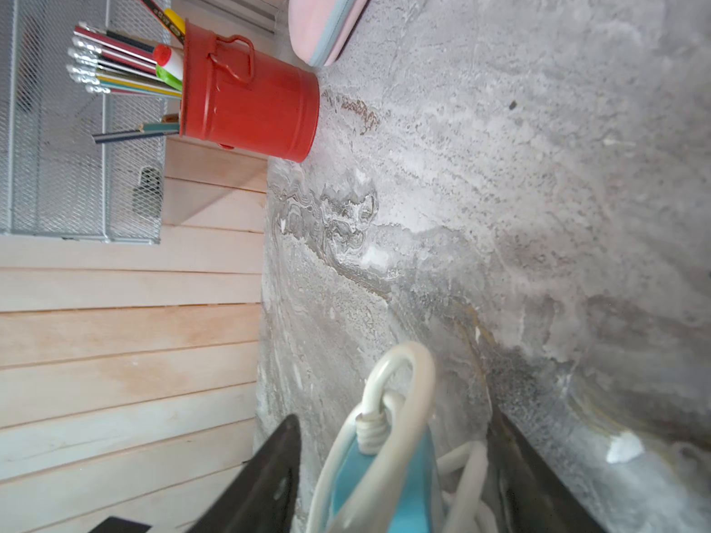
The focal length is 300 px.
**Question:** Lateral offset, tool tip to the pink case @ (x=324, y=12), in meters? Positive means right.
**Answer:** -0.06

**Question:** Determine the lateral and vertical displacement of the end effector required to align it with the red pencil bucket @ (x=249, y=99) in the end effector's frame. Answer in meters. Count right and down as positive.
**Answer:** (-0.14, -0.09)

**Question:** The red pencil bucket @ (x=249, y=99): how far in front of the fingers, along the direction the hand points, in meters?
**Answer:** 0.25

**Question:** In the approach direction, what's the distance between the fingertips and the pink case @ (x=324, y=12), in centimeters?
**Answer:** 22

